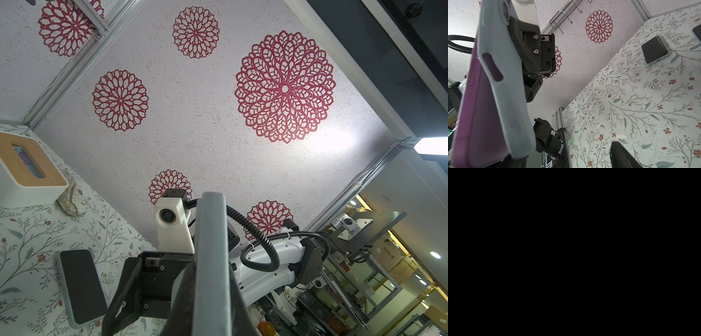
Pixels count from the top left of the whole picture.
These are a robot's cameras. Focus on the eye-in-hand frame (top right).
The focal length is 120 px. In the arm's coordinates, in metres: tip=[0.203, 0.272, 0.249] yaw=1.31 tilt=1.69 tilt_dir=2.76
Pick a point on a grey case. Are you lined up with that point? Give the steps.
Grey case: pixel (511, 105)
Going straight down, the gripper lands at: (568, 148)
Offset right in the image ≈ 0.006 m, ignoring height (the point only appears left of the landing spot because of the viewpoint)
Offset up in the image ≈ -0.013 m, ignoring height (the point only appears above the landing spot because of the viewpoint)
Image right, in the arm's axes = (cos(yaw), sin(yaw)) = (cos(1.31), sin(1.31)) = (0.258, 0.966)
Image up, in the arm's axes = (-sin(yaw), cos(yaw)) = (-0.966, 0.258)
Move = offset right × image right + offset up × image up = 0.006 × (0.258, 0.966) + (-0.013) × (-0.966, 0.258) = (0.014, 0.002) m
Target = tip + move = (0.203, 0.272) + (0.014, 0.002) = (0.217, 0.274) m
Length of the move = √(0.014² + 0.002²) = 0.014 m
Lined up (within 0.02 m)? 0.014 < 0.02, so yes
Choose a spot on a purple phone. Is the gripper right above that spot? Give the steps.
Purple phone: pixel (477, 109)
Going straight down, the gripper lands at: (568, 148)
Offset right in the image ≈ -0.007 m
Offset up in the image ≈ -0.015 m, ignoring height (the point only appears above the landing spot because of the viewpoint)
Image right, in the arm's axes = (cos(yaw), sin(yaw)) = (cos(1.31), sin(1.31)) = (0.258, 0.966)
Image up, in the arm's axes = (-sin(yaw), cos(yaw)) = (-0.966, 0.258)
Move = offset right × image right + offset up × image up = -0.007 × (0.258, 0.966) + (-0.015) × (-0.966, 0.258) = (0.013, -0.011) m
Target = tip + move = (0.203, 0.272) + (0.013, -0.011) = (0.216, 0.261) m
Length of the move = √(0.013² + (-0.011)²) = 0.017 m
Lined up (within 0.02 m)? 0.017 < 0.02, so yes
